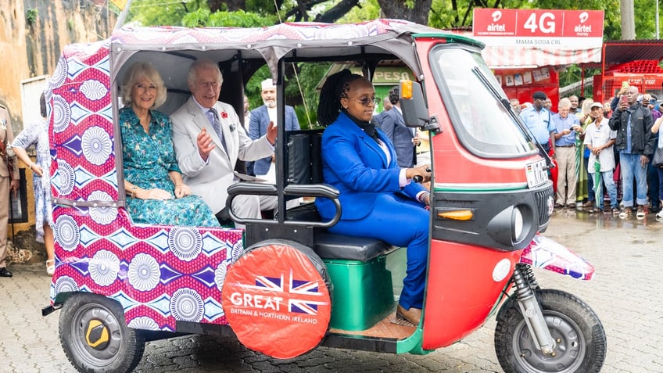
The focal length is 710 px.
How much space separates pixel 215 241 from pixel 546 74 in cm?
1326

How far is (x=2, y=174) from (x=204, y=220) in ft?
14.5

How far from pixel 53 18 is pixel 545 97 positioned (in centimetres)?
973

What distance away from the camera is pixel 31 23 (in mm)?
13406

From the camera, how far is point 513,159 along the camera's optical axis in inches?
155

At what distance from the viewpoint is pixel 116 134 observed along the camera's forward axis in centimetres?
449

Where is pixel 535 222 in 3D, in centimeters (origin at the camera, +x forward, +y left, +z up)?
(398, -114, -20)

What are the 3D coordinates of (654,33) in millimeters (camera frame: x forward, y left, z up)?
(30312, -13777, 6530)

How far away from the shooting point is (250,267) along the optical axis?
4.07 metres

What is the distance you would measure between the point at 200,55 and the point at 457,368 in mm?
2977

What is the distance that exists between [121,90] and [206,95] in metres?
0.64

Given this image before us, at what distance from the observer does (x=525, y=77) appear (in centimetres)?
1620

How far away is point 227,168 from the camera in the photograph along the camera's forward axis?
516 centimetres

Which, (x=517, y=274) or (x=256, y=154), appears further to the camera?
(x=256, y=154)

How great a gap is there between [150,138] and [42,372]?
5.92 feet

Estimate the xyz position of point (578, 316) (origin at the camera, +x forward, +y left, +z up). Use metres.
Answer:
(3.94, -1.37, -0.72)

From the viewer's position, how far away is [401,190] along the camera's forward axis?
16.4 ft

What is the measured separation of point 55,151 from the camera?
15.3 ft

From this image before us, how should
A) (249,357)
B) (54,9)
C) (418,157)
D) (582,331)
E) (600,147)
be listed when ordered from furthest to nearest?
(54,9) → (600,147) → (418,157) → (249,357) → (582,331)

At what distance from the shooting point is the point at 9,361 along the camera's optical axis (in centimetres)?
517

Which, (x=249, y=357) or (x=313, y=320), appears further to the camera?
(x=249, y=357)

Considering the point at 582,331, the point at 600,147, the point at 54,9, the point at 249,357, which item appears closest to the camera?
the point at 582,331

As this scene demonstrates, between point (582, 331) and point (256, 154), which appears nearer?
point (582, 331)
